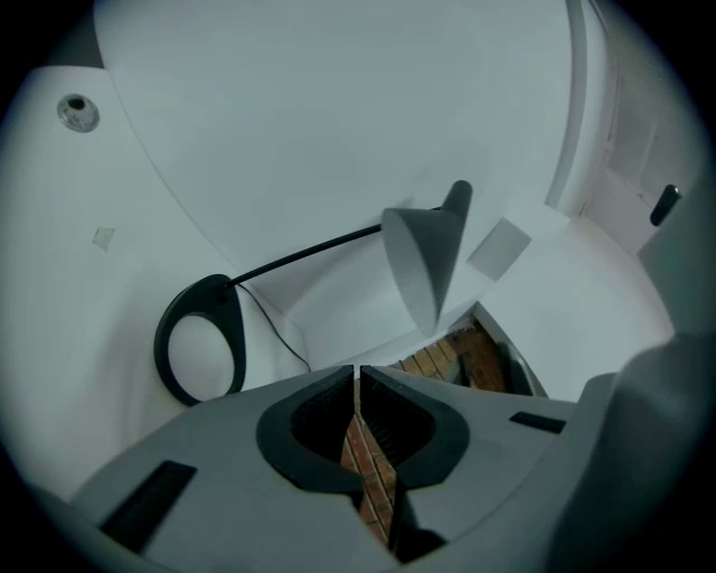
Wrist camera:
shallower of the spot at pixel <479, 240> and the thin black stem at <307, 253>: the thin black stem at <307, 253>
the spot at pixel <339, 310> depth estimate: 52.3 centimetres
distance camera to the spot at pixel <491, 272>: 50.6 centimetres
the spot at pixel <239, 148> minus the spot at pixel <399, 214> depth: 4.6 centimetres
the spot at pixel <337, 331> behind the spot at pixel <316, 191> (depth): 24.7 centimetres
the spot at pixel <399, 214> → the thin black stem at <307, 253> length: 14.5 centimetres
